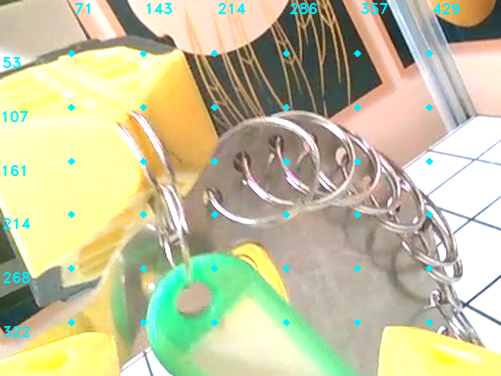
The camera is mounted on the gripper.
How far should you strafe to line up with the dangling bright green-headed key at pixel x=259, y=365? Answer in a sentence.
The left-right offset of the dangling bright green-headed key at pixel x=259, y=365 with respect to the end effector is 0.2 cm to the right.

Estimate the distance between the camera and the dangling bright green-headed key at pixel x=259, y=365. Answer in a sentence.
The z-distance from the camera to the dangling bright green-headed key at pixel x=259, y=365 is 9.8 cm.

